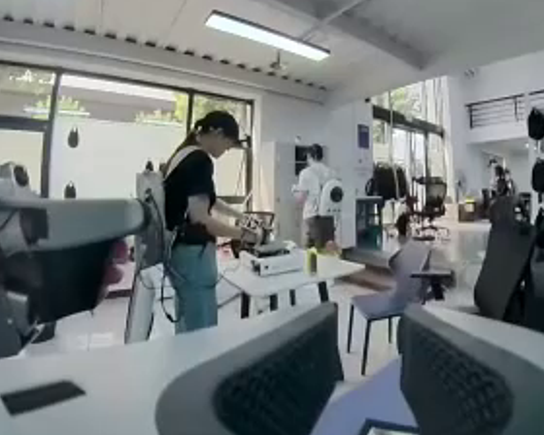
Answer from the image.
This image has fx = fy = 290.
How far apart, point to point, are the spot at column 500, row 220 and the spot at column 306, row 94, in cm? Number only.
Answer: 395.3
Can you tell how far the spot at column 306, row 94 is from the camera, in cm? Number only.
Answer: 451.8
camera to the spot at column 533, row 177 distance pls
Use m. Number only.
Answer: 1.706
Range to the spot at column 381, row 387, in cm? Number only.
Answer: 55.9
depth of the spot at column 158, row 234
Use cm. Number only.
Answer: 143.6
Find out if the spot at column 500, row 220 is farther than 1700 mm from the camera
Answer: No
